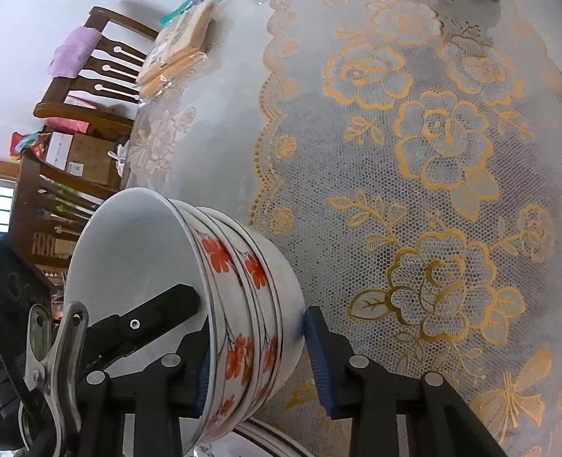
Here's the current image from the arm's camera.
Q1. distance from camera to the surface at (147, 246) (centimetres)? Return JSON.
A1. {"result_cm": 13.2}

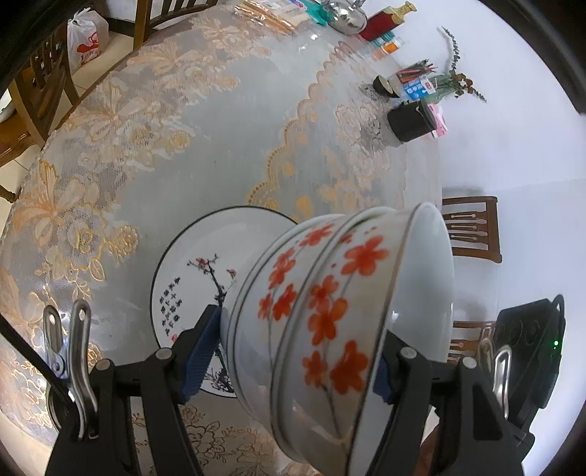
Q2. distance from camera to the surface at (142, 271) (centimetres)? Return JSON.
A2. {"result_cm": 18.2}

